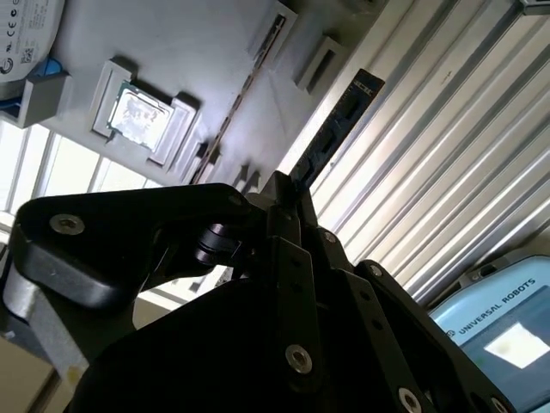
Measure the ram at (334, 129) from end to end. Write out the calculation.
True size ≈ 5.4 cm
Edges: (293, 189), (372, 75)
Size in the image = √((372 − 293)² + (189 − 75)²) = 139 px
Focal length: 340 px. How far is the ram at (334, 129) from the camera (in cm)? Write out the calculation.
Distance = focal length × true size / size in the image = 340 × 5.4 / 139 = 13.2 cm
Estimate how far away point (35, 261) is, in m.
0.066
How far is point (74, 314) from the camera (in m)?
0.066
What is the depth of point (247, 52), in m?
0.224
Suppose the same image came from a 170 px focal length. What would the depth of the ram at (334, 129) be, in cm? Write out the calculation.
Distance = focal length × true size / size in the image = 170 × 5.4 / 139 = 6.6 cm
